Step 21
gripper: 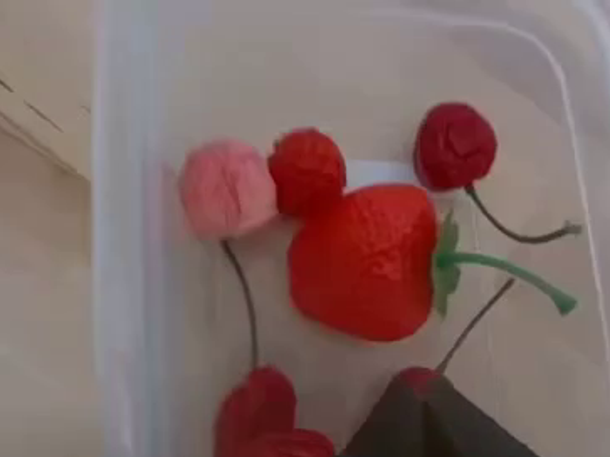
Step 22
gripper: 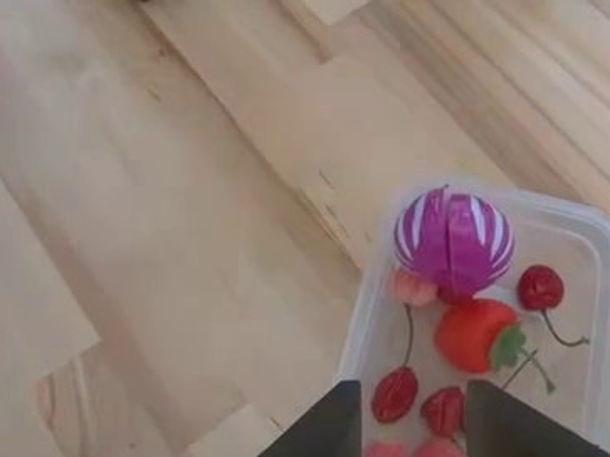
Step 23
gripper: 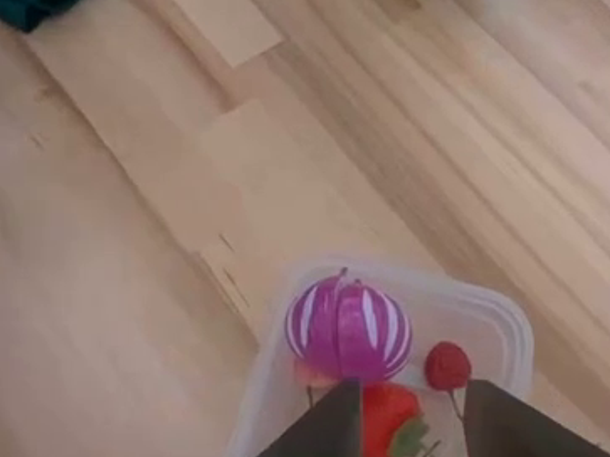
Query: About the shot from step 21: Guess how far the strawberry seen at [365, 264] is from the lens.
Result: 13.3 cm.
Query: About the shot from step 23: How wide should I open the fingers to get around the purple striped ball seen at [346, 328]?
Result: I'd estimate 5.4 cm.
